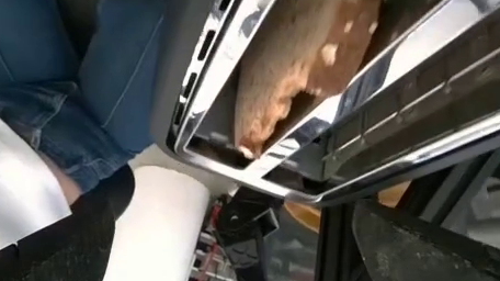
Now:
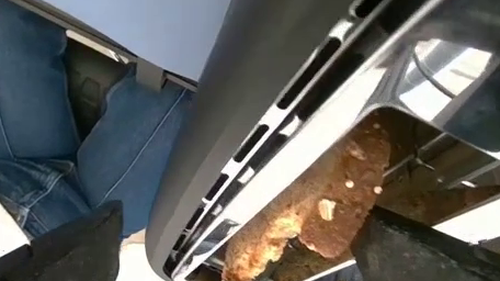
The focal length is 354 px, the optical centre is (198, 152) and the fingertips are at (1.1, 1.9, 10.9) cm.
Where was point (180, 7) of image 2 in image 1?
out of view
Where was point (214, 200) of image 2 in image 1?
[204, 59]
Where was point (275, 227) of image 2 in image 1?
[282, 87]
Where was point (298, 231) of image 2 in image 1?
[304, 82]
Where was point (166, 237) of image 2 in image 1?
[164, 108]
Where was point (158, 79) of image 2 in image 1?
out of view
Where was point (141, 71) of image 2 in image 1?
out of view
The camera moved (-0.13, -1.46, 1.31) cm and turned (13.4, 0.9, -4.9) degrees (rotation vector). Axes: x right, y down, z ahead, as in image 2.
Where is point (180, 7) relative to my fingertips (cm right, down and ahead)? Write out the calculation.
In image 1: out of view, so can't triangulate
Estimated depth: about 26.3 cm
Right of the camera = (x - centre x) * depth / focal length = (180 - 198) * 26.3 / 354 = -1.3 cm
Down from the camera = (y - centre y) * depth / focal length = (7 - 152) * 26.3 / 354 = -10.8 cm
Offset = (right, down, depth) - fingertips = (-1.3, -10.8, 26.3) - (1.1, 1.9, 10.9) = (-2.4, -12.7, 15.4) cm
Would closing now pinch that exact spot? no
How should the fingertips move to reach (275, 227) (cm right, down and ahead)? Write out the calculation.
In image 1: (282, 87)
Lens distortion: small
With the camera's turn undone = (282, 87) rotated by (-13.4, -0.9, 4.9) degrees = (277, 178)
Shift in y = 178 - 227 = -49 px
Pixels from centre = 178 - 152 = 26 px
Depth = (focal length * move down - pixels from centre * move ahead) / shift = (354 * (-1.46) - 26 * 1.31) / (-49) = (-516.84 - 34.06) / (-49) = -550.9 / (-49) = 11.2 cm
Right of the camera = (x - centre x) * depth / focal length = (275 - 198) * 11.2 / 354 = 2.4 cm
Down from the camera = (y - centre y) * depth / focal length = (227 - 152) * 11.2 / 354 = 2.4 cm
Offset = (right, down, depth) - fingertips = (2.4, 2.4, 11.2) - (1.1, 1.9, 10.9) = (1.3, 0.5, 0.3) cm
Would closing now pinch that exact spot? yes
